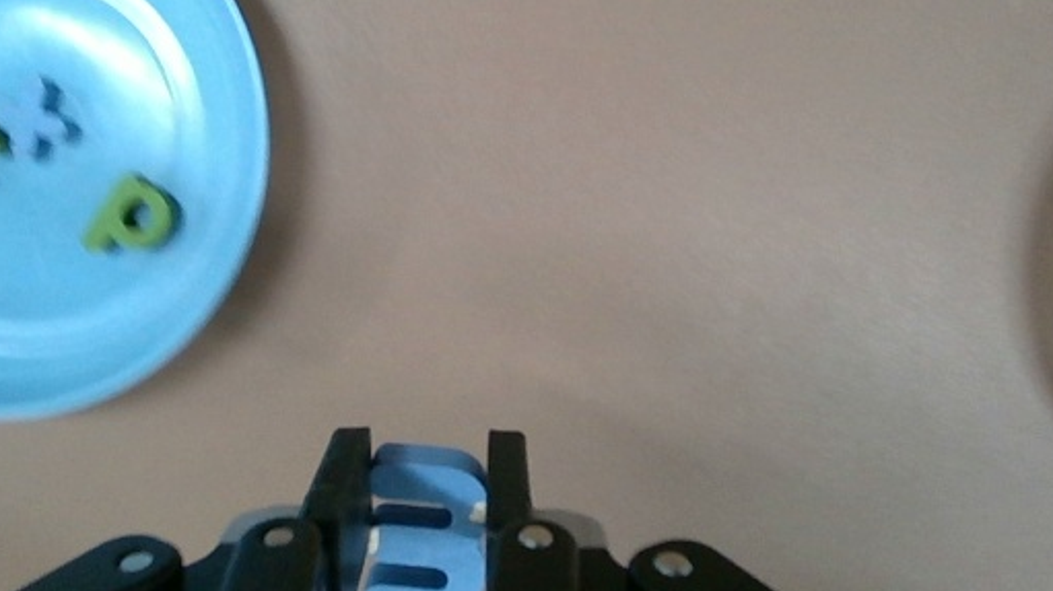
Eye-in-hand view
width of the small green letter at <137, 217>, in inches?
approx. 1.0 in

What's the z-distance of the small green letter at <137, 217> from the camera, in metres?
approx. 0.296 m

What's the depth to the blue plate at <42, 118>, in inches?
approx. 11.5 in

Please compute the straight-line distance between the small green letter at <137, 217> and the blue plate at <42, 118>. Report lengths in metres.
approx. 0.050 m

